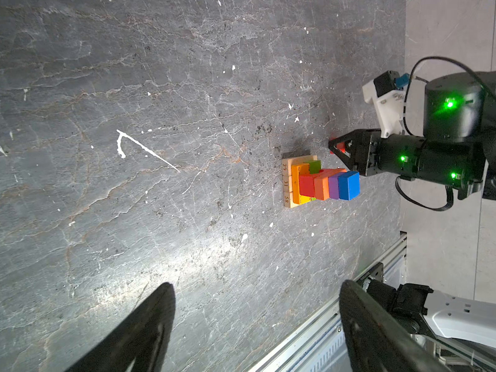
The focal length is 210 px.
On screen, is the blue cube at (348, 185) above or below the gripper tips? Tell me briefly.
The blue cube at (348, 185) appears above the gripper tips in the image.
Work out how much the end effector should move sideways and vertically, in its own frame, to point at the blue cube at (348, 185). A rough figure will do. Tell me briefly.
Go 121mm right and 44mm down.
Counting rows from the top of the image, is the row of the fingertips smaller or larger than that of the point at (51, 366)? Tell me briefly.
The row number is smaller for the fingertips.
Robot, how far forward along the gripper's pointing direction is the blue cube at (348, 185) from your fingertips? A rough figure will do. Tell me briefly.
That'd be 175mm.
